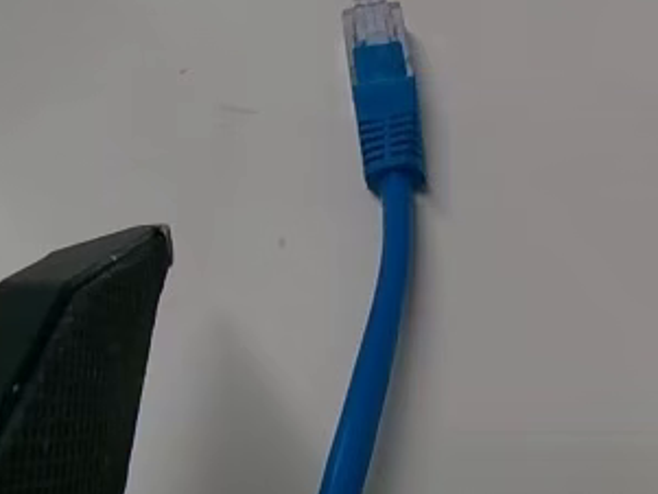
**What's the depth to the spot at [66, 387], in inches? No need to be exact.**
About 3 inches.

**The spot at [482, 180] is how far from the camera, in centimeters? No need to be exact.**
About 15 centimeters.

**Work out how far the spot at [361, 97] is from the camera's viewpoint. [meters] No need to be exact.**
About 0.15 meters.

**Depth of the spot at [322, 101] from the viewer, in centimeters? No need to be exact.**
About 16 centimeters.

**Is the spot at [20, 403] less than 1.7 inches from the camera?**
No.

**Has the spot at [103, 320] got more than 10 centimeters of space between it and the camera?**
No.

